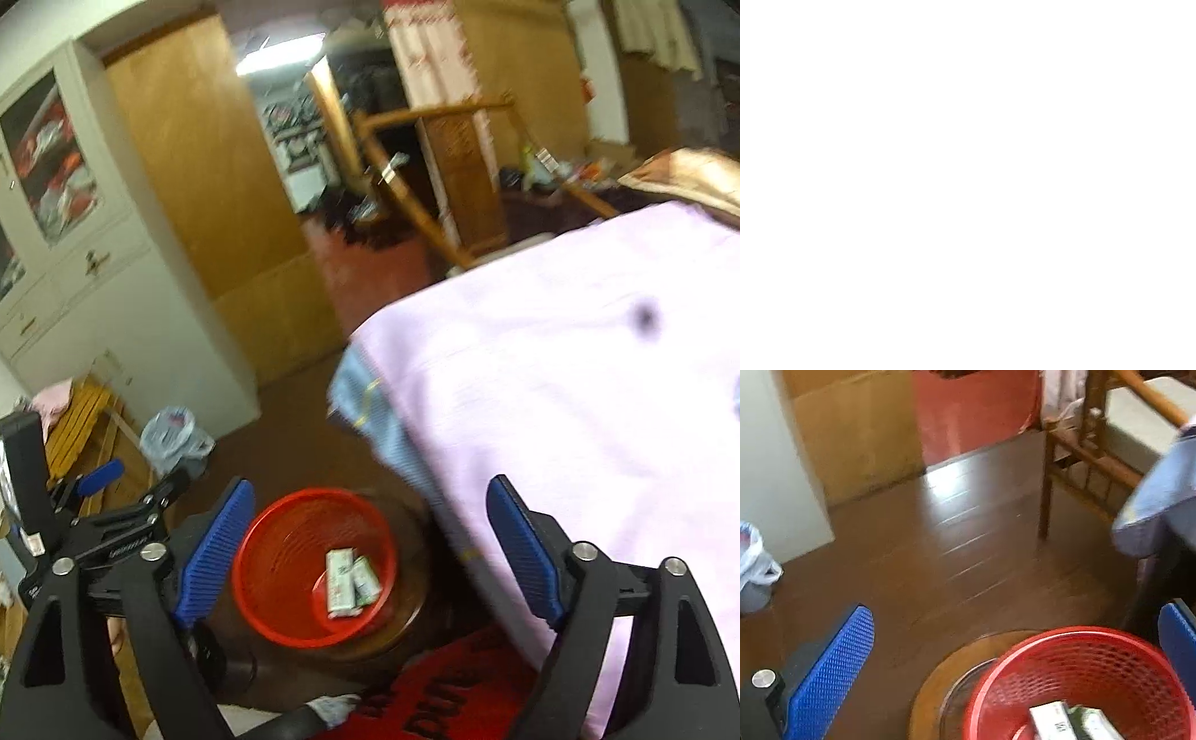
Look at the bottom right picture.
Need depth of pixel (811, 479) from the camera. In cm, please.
114.2 cm

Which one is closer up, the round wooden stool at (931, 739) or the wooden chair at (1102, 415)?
The round wooden stool

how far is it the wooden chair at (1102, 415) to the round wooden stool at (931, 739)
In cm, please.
70.6 cm

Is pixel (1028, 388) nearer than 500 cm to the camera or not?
Yes

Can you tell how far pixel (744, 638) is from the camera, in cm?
98.5 cm

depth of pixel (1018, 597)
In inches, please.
41.3 in

